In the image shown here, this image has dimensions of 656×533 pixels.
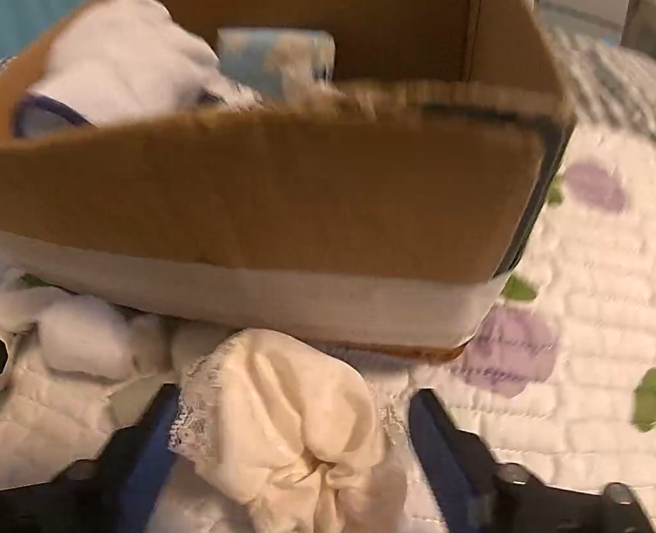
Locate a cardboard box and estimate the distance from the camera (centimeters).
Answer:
(233,188), 7.8 centimeters

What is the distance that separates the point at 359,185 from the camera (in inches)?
2.85

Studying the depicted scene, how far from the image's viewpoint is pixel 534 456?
124 mm

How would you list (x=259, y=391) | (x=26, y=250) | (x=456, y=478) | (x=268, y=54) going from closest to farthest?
1. (x=456, y=478)
2. (x=259, y=391)
3. (x=26, y=250)
4. (x=268, y=54)

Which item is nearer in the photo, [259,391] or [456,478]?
[456,478]

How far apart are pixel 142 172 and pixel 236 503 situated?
0.370 feet

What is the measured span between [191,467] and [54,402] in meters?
0.079

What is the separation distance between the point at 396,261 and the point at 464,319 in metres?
0.036

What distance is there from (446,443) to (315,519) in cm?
4.6

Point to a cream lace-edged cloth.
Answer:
[298, 436]

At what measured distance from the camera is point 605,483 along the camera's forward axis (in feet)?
0.368

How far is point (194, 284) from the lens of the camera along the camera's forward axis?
11.6cm

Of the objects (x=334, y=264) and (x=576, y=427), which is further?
(x=576, y=427)

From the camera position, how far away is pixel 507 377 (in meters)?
0.143

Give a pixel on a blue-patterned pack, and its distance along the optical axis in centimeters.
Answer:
(275,58), 20.1 centimeters

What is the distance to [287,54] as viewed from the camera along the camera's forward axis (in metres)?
0.199

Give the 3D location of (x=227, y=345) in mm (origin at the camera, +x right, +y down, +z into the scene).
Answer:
(-27, 21, 104)

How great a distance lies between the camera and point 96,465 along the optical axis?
6.9 centimetres

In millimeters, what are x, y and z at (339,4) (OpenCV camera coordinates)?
(9, -153, 196)

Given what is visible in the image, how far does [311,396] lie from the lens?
3.93 inches
